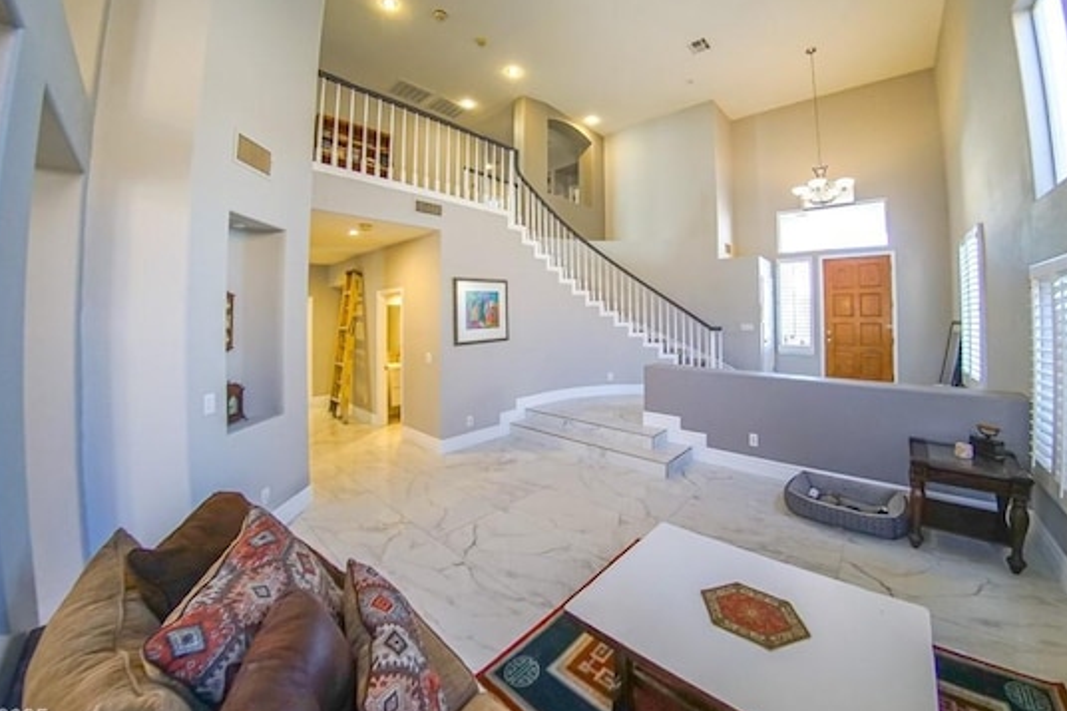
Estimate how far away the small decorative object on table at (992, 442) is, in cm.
264.6
